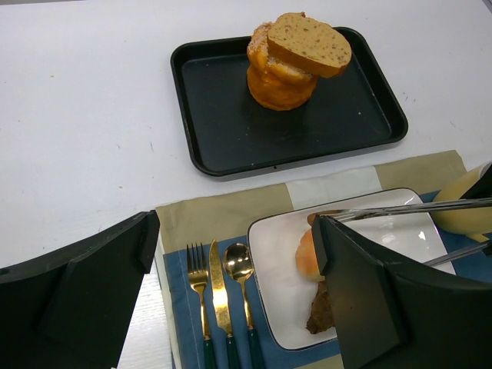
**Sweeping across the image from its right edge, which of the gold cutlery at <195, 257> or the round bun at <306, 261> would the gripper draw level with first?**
the round bun

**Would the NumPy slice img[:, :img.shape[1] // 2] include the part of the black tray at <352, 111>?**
no

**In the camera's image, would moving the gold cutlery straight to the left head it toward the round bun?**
no

